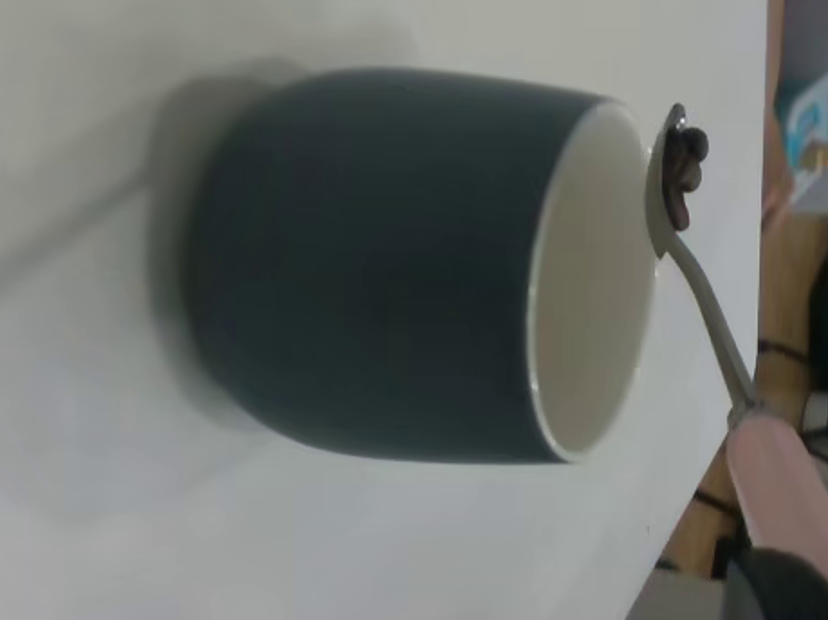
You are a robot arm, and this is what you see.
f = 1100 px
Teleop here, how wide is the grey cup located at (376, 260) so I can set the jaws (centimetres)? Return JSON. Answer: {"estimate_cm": 12.1}
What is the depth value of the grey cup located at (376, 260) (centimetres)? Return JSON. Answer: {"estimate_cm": 22.7}
